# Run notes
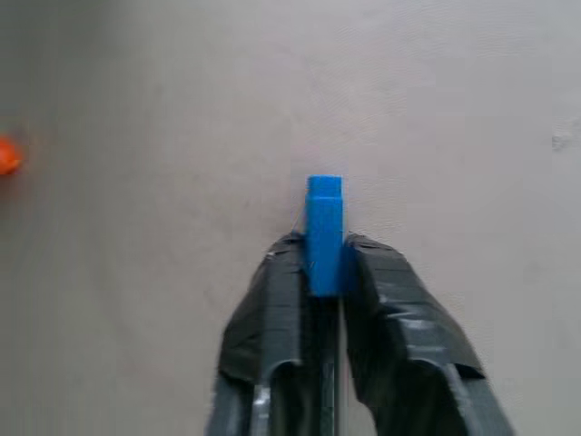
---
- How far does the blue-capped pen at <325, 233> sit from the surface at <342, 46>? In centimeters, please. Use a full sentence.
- The straight-line distance between the surface at <342, 46> and the blue-capped pen at <325, 233> is 5.9 centimetres.
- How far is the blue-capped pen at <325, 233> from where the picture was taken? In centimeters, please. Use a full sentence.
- The estimated depth of the blue-capped pen at <325, 233> from the camera is 9.2 centimetres.
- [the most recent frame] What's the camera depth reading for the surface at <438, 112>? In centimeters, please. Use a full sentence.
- The photo places the surface at <438, 112> at a depth of 10.8 centimetres.
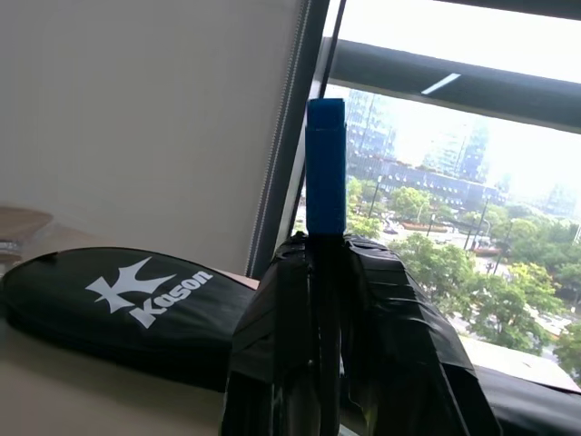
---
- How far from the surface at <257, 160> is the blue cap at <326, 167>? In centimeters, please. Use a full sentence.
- In the real scene, the blue cap at <326, 167> and the surface at <257, 160> are separated by 68.1 centimetres, point to point.
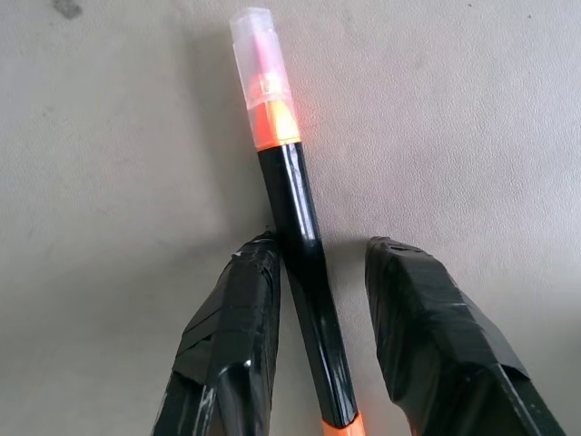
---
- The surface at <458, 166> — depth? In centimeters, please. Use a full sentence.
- The distance from the camera to the surface at <458, 166> is 10.0 centimetres.
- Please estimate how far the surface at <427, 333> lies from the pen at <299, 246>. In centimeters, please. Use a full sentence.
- The estimated distance from the pen at <299, 246> to the surface at <427, 333> is 4.1 centimetres.
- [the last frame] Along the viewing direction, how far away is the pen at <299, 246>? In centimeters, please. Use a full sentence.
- From where the picture was taken, the pen at <299, 246> is about 9.3 centimetres away.
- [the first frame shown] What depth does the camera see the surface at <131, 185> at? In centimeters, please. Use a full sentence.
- From where the picture was taken, the surface at <131, 185> is about 10.7 centimetres away.
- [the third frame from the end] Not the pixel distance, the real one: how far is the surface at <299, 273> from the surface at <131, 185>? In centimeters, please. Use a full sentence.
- The surface at <131, 185> lies at a distance from the surface at <299, 273> of about 6.3 centimetres.
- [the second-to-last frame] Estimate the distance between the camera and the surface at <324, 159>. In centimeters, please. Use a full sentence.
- From where the picture was taken, the surface at <324, 159> is about 9.1 centimetres away.
